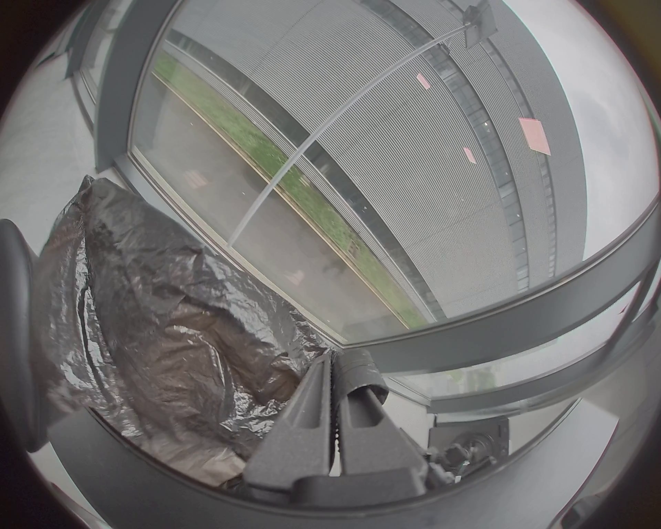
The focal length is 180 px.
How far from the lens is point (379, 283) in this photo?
57.1 centimetres

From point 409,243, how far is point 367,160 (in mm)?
235

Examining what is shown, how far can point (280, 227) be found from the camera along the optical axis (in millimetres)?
521

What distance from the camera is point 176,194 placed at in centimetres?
52.6

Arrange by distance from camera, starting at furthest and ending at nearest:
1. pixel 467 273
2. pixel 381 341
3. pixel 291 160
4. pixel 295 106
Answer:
pixel 381 341, pixel 467 273, pixel 291 160, pixel 295 106

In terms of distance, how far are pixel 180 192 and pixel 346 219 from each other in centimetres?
62.3

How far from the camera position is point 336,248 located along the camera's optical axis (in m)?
0.523

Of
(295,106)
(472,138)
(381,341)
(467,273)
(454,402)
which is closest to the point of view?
(472,138)

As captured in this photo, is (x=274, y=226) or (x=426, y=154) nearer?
(x=426, y=154)

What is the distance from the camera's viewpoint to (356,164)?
0.355 metres

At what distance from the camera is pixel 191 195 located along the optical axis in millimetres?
512

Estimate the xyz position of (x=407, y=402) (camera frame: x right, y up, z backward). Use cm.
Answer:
(64.8, -116.0, -120.9)

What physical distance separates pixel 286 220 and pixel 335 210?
0.491 ft

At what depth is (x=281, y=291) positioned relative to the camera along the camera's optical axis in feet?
2.430

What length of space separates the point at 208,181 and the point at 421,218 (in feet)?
2.056

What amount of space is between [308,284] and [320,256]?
0.154 meters

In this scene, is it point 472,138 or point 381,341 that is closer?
point 472,138

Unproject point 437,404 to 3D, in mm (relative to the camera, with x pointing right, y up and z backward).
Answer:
(1101, -1430, -1375)

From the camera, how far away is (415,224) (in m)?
0.410

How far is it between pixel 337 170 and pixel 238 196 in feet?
1.030

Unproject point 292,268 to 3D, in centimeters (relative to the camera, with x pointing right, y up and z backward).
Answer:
(-13.7, -0.9, -62.6)

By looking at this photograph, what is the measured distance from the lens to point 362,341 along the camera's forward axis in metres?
0.844
